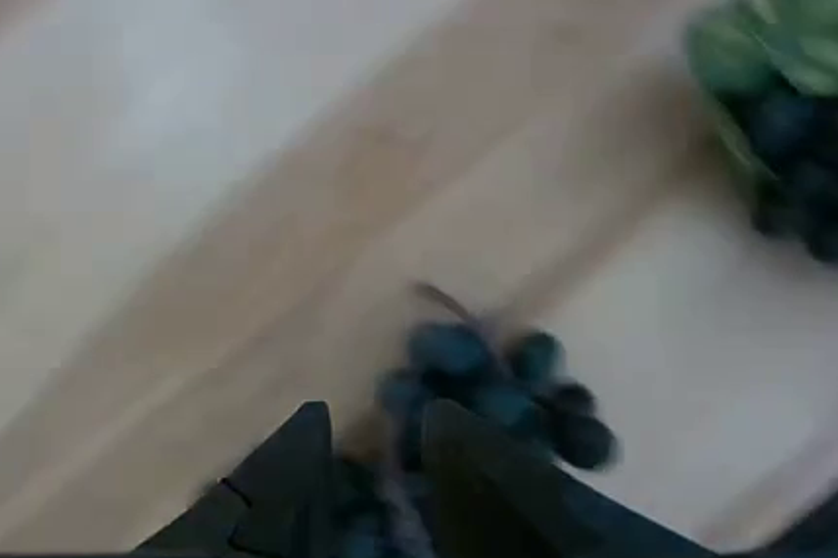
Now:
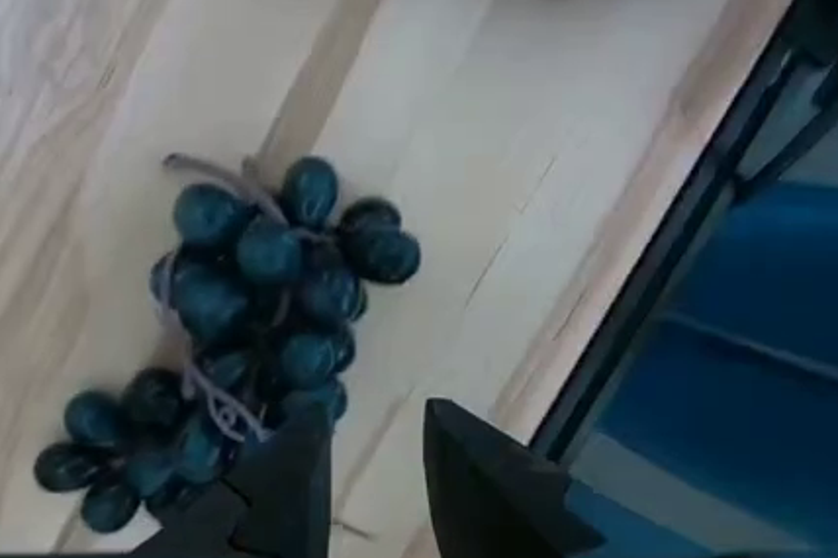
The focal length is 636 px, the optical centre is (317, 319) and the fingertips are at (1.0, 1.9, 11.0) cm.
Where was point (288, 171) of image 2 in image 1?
[524, 338]
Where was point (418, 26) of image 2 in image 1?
[669, 258]
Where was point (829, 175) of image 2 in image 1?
out of view
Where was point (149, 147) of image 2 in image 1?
[406, 273]
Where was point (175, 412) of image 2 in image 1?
[354, 501]
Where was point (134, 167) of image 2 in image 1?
[388, 281]
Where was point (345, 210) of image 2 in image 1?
[559, 387]
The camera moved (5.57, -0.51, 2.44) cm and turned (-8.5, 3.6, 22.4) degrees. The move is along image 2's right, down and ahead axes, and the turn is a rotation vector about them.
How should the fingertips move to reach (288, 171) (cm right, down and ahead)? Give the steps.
In image 1: (524, 338)
Lens distortion: small
With the camera's turn undone = (524, 338) rotated by (8.5, -3.6, -22.4) degrees = (458, 173)
Parallax in x = 458 - 288 = 170 px
Pixels from centre = 458 - 317 = 141 px
Depth = (focal length * move right - pixels from centre * move ahead) / parallax = (636 * 5.57 - 141 * 2.44) / 170 = (3542.52 - 344.04) / 170 = 3198.48 / 170 = 18.8 cm
Right of the camera = (x - centre x) * depth / focal length = (288 - 317) * 18.8 / 636 = -0.9 cm
Down from the camera = (y - centre y) * depth / focal length = (171 - 319) * 18.8 / 636 = -4.4 cm
Offset = (right, down, depth) - fingertips = (-0.9, -4.4, 18.8) - (1.0, 1.9, 11.0) = (-1.9, -6.3, 7.8) cm
Between the fingers? no
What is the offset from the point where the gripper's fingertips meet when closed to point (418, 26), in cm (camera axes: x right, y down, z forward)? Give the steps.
In image 1: (669, 258)
Lens distortion: small
With the camera's turn undone = (669, 258) rotated by (8.5, -3.6, -22.4) degrees = (564, 41)
Parallax in x = 564 - 418 = 146 px
Pixels from centre = 564 - 317 = 247 px
Depth = (focal length * move right - pixels from centre * move ahead) / parallax = (636 * 5.57 - 247 * 2.44) / 146 = (3542.52 - 602.68) / 146 = 2939.84 / 146 = 20.1 cm
Right of the camera = (x - centre x) * depth / focal length = (418 - 317) * 20.1 / 636 = 3.2 cm
Down from the camera = (y - centre y) * depth / focal length = (26 - 319) * 20.1 / 636 = -9.3 cm
Offset = (right, down, depth) - fingertips = (3.2, -9.3, 20.1) - (1.0, 1.9, 11.0) = (2.2, -11.2, 9.1) cm
Between the fingers? no
